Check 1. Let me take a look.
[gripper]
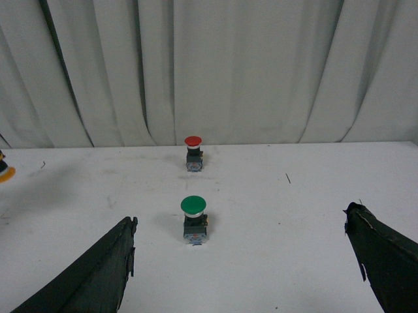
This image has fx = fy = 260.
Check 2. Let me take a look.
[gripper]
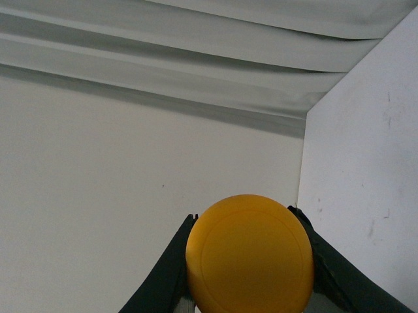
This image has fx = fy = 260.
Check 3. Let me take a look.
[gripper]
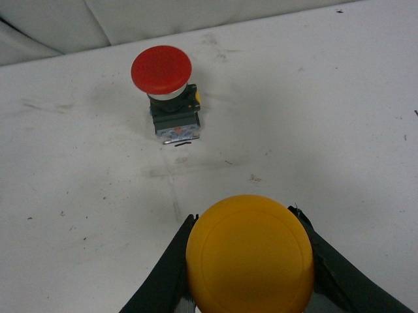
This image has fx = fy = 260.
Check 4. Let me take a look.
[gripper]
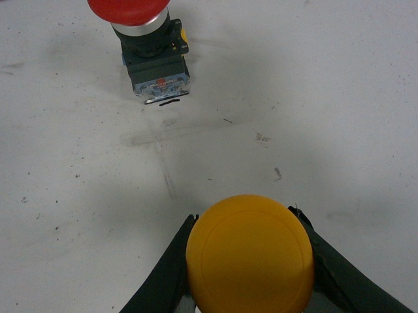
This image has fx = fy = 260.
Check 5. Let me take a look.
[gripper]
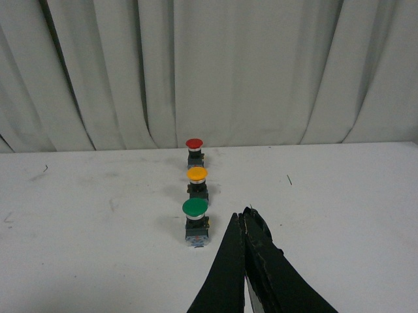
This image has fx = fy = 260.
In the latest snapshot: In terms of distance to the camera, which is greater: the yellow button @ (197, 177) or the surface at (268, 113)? The surface at (268, 113) is farther.
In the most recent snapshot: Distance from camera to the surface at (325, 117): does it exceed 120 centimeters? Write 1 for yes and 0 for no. 0
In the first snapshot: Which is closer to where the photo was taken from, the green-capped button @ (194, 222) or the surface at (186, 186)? The green-capped button @ (194, 222) sits closer.
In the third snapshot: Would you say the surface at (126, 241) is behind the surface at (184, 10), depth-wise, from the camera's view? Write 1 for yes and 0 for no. 0
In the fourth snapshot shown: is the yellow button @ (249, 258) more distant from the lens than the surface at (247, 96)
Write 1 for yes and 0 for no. 0
